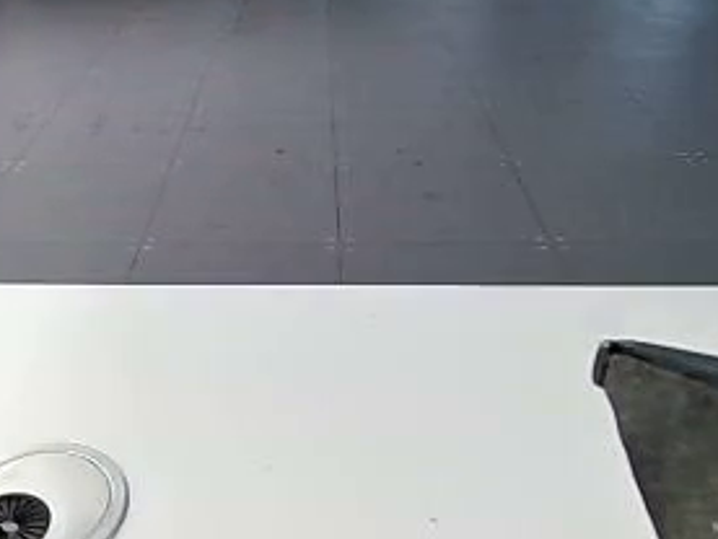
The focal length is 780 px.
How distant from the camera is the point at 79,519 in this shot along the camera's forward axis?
0.240 metres

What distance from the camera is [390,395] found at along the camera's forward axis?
0.302 metres

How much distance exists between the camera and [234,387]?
30.1cm

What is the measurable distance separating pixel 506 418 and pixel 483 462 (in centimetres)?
2.5

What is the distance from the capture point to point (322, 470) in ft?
0.877

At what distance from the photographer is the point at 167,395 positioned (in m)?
0.295

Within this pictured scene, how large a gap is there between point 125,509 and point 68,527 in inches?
0.74

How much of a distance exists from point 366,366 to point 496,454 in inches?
2.47

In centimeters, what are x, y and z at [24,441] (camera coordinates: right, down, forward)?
(-12.0, 6.2, 26.8)

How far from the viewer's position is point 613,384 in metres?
0.100

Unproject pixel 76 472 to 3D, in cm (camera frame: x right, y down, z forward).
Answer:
(-9.7, 7.0, 25.7)

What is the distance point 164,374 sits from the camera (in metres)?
0.304

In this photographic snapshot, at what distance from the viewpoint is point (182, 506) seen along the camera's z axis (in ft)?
0.817

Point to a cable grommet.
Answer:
(37, 511)
